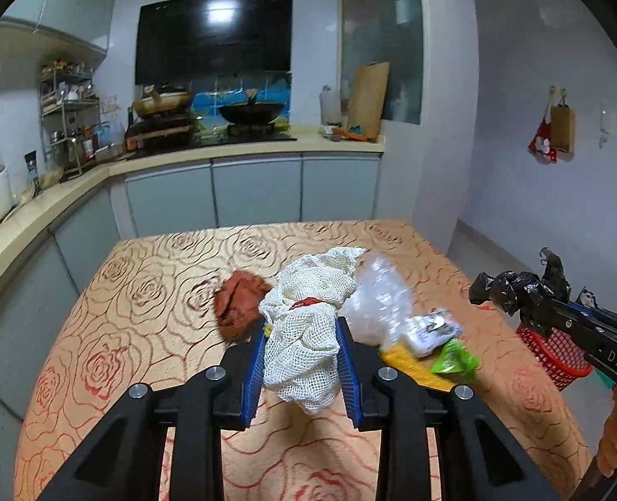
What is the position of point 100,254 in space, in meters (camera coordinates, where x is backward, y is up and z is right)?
(-0.686, -0.003, -0.725)

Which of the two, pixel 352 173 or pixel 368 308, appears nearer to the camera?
pixel 368 308

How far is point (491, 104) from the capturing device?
153.4 centimetres

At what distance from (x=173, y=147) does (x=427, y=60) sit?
3.504 ft

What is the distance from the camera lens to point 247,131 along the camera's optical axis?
1.130m

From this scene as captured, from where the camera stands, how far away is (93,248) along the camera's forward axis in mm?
633

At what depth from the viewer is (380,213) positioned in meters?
1.207

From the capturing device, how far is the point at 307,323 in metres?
0.103

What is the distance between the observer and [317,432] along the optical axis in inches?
7.07

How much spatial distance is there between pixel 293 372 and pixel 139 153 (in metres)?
1.234

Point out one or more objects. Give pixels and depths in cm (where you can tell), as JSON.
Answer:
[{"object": "rose-patterned tablecloth", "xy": [131, 302], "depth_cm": 29.9}, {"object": "white mesh net bag", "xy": [311, 319]}, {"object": "small printed packet", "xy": [431, 327], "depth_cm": 25.0}, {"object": "kitchen counter", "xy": [27, 219]}, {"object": "clear plastic bag", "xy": [376, 302]}, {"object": "green wrapper", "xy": [453, 359], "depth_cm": 21.9}]

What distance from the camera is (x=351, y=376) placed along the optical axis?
0.076 m

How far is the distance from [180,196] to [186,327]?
0.788 meters

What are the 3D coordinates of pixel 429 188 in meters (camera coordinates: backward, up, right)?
(-0.946, 0.256, 0.492)

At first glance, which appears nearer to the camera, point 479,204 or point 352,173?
point 352,173

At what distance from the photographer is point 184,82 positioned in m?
1.081

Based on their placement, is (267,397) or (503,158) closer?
(267,397)

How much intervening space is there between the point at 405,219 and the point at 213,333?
3.143 feet
